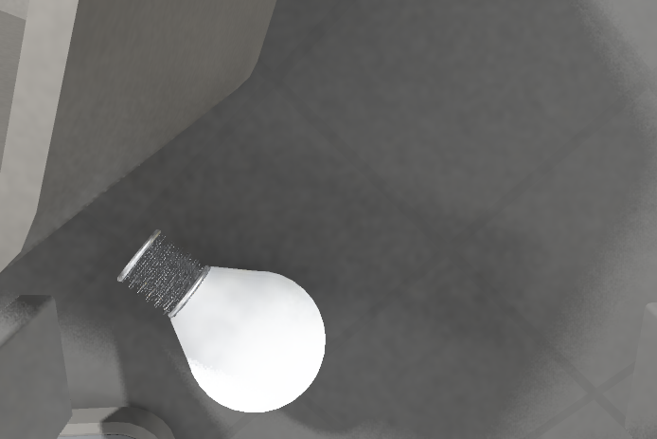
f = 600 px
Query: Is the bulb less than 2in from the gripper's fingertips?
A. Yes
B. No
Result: A.
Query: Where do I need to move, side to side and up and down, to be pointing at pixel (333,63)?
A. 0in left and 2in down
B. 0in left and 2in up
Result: B.
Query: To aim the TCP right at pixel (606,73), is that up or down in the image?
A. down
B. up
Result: B.
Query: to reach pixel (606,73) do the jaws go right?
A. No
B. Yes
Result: B.
